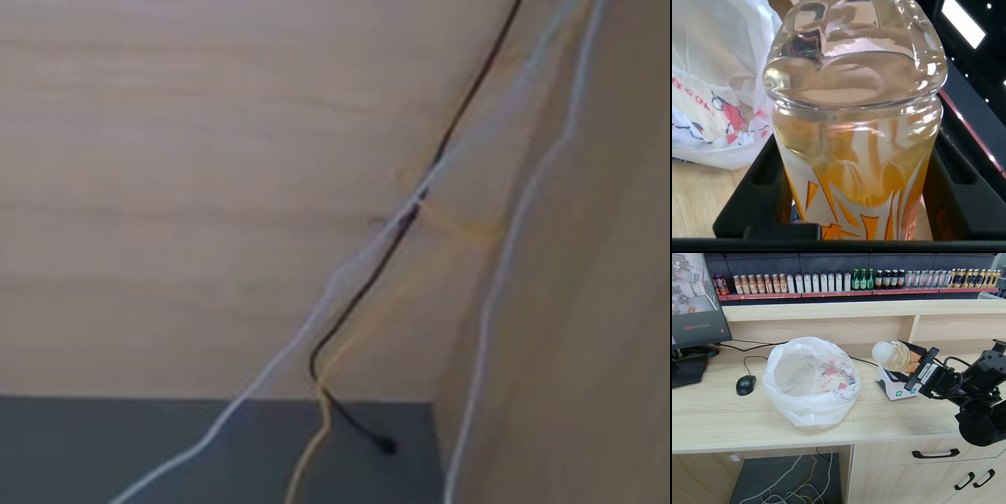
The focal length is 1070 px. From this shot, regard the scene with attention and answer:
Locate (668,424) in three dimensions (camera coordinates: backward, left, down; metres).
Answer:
(-0.764, -0.223, 0.117)

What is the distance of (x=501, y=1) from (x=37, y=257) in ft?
1.652

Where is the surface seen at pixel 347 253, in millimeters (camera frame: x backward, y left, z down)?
(-1088, -10, 2)

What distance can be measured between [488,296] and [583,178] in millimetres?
239

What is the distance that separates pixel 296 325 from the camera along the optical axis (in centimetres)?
116.7

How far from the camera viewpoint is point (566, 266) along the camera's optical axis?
3.036ft

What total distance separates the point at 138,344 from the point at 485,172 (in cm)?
42.1

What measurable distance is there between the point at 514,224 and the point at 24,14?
486 millimetres

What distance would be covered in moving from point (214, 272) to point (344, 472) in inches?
11.37

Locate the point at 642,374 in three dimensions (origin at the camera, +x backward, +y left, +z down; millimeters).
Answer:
(-800, -216, 88)

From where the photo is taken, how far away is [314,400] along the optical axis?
1259 mm

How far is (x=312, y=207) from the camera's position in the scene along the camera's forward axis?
1035mm

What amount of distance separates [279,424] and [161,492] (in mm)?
157

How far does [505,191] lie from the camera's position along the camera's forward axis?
40.79 inches

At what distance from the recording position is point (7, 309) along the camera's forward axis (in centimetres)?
110.7

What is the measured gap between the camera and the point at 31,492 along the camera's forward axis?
1.152 m

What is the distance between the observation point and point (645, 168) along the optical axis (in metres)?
0.798

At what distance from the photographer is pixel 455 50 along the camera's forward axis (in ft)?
3.005
